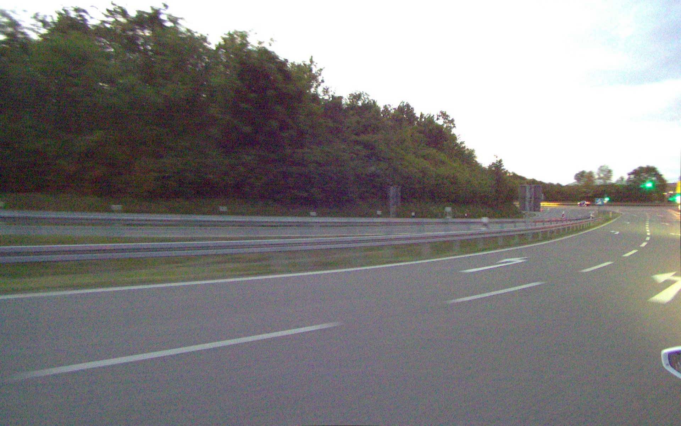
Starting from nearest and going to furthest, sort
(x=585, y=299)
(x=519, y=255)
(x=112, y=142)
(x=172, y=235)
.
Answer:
(x=585, y=299) → (x=172, y=235) → (x=519, y=255) → (x=112, y=142)

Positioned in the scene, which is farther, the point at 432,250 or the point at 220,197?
the point at 220,197

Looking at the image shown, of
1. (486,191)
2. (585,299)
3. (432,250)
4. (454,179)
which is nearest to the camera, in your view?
(585,299)

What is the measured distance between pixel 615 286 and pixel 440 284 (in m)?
3.87

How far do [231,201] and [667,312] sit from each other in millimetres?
22012

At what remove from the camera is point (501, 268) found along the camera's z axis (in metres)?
9.88

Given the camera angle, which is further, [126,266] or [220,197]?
[220,197]

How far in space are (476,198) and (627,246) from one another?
3371 cm

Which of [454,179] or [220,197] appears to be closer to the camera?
[220,197]

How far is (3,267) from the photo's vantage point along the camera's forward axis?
316 inches

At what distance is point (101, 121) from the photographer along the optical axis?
23.8 metres

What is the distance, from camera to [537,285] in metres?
7.56

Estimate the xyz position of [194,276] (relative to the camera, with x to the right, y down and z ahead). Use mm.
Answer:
(-3650, 1427, 8560)

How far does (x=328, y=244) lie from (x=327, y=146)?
2250cm

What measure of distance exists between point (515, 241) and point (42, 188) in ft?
88.6

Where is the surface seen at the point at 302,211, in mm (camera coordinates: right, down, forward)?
(-2995, -315, 25878)

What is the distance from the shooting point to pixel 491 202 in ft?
175

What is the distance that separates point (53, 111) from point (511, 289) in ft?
89.4

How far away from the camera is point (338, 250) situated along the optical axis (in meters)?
12.5

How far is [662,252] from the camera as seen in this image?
14.3 m

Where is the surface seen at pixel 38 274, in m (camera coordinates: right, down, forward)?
(-7.10, 1.32, 8.15)

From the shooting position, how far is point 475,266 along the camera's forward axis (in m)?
10.3

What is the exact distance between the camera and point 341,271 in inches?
353
